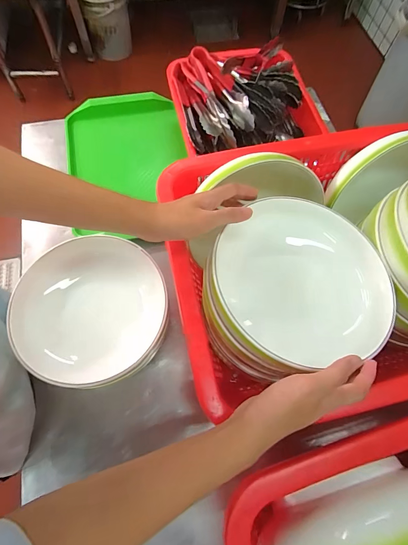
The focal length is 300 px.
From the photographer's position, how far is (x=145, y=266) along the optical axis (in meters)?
0.553

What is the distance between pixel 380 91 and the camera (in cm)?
146.9

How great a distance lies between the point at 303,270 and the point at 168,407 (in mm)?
322

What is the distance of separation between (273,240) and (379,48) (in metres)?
2.447

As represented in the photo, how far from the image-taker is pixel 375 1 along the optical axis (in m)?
1.963

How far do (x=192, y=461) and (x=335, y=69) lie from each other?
2.570 m

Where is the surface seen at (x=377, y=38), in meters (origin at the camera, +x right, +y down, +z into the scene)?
(1.186, -1.600, 2.038)

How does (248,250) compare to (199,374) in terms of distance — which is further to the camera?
(248,250)

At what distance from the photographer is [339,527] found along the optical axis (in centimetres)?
29.1

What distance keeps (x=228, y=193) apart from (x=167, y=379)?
35.2 centimetres

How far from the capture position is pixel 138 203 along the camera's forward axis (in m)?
0.347

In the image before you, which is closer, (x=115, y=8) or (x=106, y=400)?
(x=106, y=400)

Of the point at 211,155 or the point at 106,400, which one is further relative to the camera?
the point at 106,400

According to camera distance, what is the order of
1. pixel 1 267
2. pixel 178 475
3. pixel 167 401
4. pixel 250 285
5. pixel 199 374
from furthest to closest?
pixel 1 267 → pixel 167 401 → pixel 250 285 → pixel 199 374 → pixel 178 475

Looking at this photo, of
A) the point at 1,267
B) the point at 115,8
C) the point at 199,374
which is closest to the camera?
the point at 199,374

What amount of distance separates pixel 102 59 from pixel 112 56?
7.3 cm

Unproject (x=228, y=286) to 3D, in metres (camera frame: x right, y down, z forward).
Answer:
(0.037, 0.022, 0.450)

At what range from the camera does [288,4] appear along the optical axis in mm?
2085

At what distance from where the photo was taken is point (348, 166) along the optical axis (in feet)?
1.636

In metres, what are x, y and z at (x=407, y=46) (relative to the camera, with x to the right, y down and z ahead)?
(0.893, -0.988, 1.305)

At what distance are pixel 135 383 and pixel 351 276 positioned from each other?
414mm

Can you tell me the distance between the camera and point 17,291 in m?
0.483

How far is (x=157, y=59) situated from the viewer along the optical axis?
2093 millimetres
